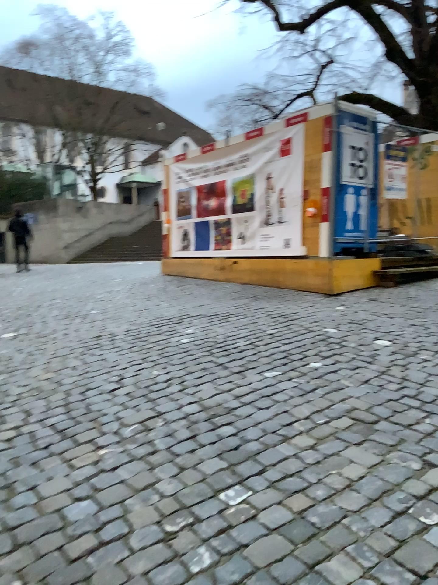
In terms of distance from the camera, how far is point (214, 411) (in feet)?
10.2

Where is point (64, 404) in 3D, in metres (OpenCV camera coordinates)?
(-1.05, 0.81, 3.30)

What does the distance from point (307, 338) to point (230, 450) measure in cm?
230

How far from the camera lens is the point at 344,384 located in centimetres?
348

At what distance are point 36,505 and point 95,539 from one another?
42 centimetres

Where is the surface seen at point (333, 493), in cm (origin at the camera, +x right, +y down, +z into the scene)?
(52, 93, 218)

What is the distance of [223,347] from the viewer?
4.50 metres

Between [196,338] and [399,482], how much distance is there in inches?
111

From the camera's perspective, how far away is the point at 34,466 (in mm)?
2516

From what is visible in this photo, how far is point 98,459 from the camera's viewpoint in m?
2.55

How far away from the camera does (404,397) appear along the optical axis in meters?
3.20

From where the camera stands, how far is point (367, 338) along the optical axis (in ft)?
15.1

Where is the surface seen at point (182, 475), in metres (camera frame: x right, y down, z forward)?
(-0.17, 0.92, 2.37)

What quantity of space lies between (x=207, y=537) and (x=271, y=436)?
896 millimetres

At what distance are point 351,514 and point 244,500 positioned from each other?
0.46 m

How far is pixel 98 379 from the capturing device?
148 inches

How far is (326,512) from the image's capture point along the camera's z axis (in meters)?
2.05
